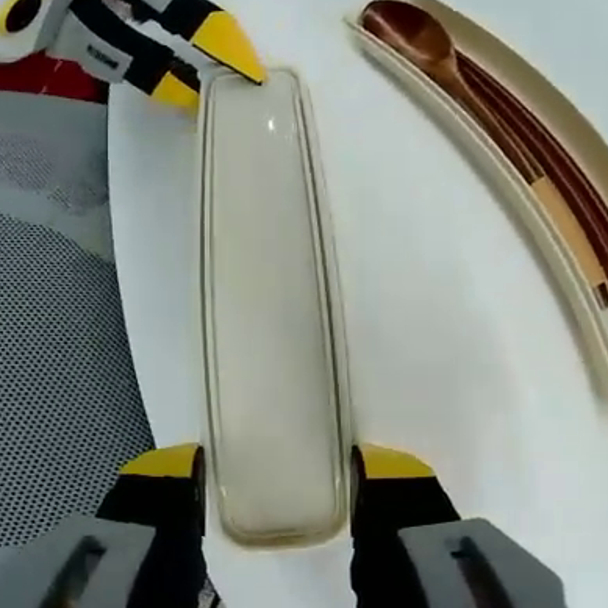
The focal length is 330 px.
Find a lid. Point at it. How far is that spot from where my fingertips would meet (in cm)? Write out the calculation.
Where the fingertips would meet: at (297, 437), depth ≈ 12.8 cm
Lid: at (269, 296), depth ≈ 13.1 cm
Forward = object depth − fingertip depth = 13.1 − 12.8 = 0.3 cm
Right of the fingertips ≈ -1.1 cm
Down from the fingertips ≈ -5.8 cm
Straight-line distance = √(forward² + right² + down²) = √(0.3² + (-1.1)² + (-5.8)²) = 5.9 cm
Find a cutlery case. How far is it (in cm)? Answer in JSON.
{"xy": [535, 202], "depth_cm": 8.6}
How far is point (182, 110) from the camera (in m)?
0.207
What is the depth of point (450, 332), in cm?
11.2
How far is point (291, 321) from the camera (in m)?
0.129
